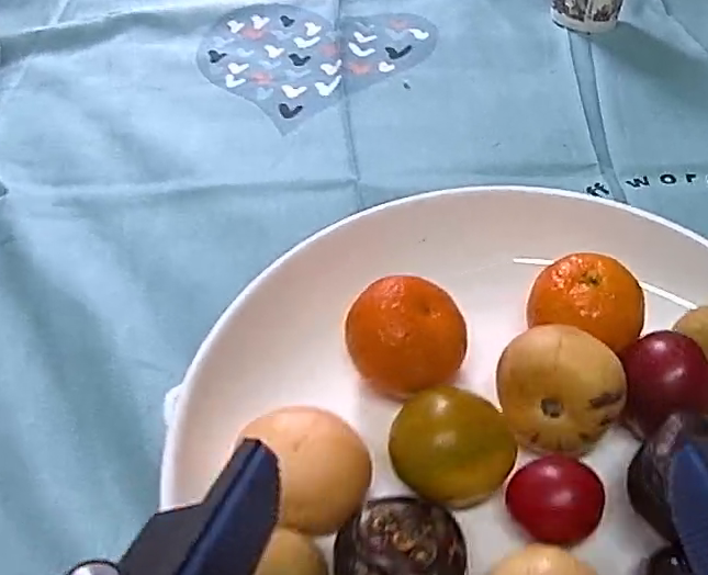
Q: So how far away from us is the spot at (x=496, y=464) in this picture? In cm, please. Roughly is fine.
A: 20
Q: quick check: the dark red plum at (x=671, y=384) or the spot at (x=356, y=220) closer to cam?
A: dark red plum at (x=671, y=384)
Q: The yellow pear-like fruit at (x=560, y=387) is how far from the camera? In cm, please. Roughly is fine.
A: 21
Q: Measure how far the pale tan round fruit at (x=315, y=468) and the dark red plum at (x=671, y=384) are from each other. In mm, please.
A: 123
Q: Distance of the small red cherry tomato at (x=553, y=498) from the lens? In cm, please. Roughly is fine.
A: 20
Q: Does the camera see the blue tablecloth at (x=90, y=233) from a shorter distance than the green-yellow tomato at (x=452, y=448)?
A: No
